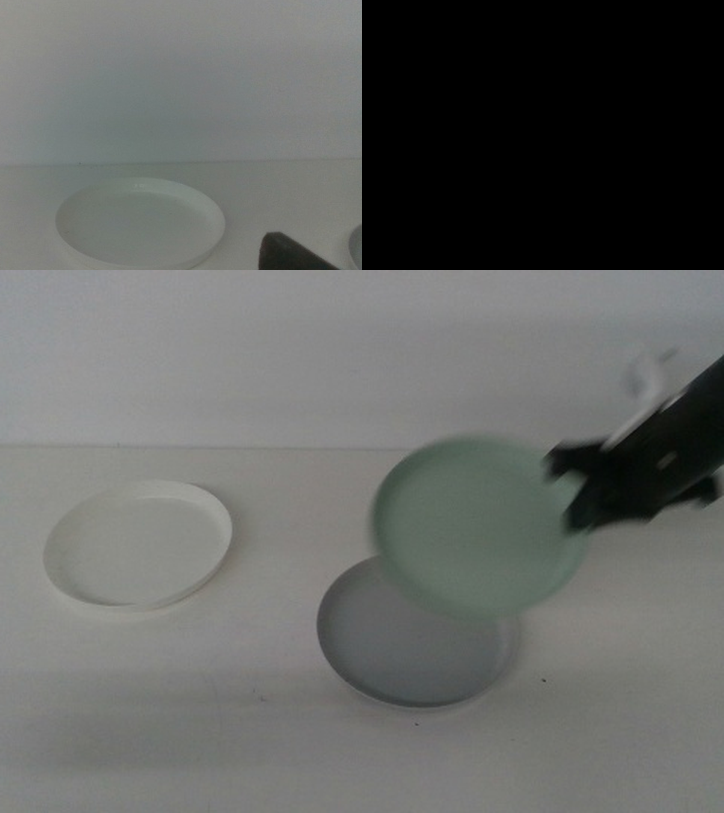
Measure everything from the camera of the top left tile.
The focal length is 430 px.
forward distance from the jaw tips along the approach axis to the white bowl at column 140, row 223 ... 13 inches.
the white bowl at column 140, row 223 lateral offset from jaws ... 1 inch to the right.
